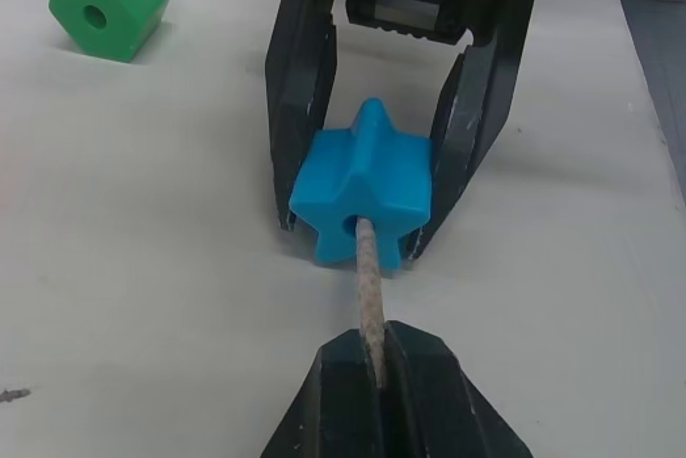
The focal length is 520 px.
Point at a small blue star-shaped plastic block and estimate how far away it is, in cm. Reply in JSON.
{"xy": [362, 184], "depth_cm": 11.5}
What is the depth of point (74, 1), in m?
0.169
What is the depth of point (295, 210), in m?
0.122
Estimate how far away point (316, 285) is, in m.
0.135
